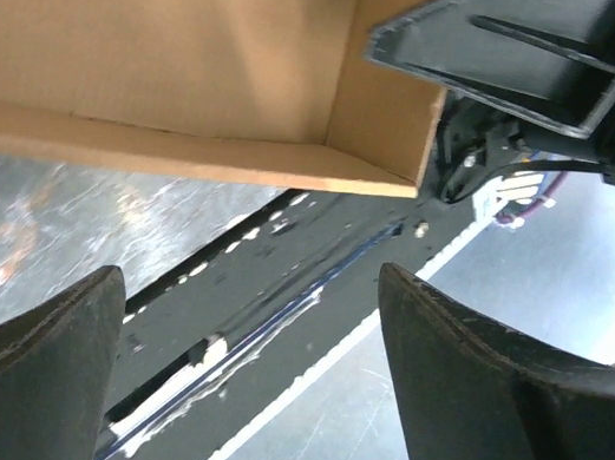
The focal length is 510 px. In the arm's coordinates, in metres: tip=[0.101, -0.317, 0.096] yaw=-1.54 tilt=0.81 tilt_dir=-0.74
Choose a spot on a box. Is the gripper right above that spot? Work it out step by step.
Box: pixel (135, 50)
Going straight down, the gripper lands at: (129, 204)
Offset right in the picture ≈ 0.007 m
Offset up in the picture ≈ 0.062 m
Picture right, in the arm's axes = (cos(yaw), sin(yaw)) = (cos(-1.54), sin(-1.54)) = (0.031, -1.000)
Picture up, in the arm's axes = (-sin(yaw), cos(yaw)) = (1.000, 0.031)
Move = offset right × picture right + offset up × picture up = 0.007 × (0.031, -1.000) + 0.062 × (1.000, 0.031) = (0.062, -0.005) m
New position = tip + move = (0.101, -0.317) + (0.062, -0.005) = (0.163, -0.322) m
Length of the move = √(0.062² + (-0.005)²) = 0.062 m
Lined up (within 0.02 m)? 0.062 ≥ 0.02, so no
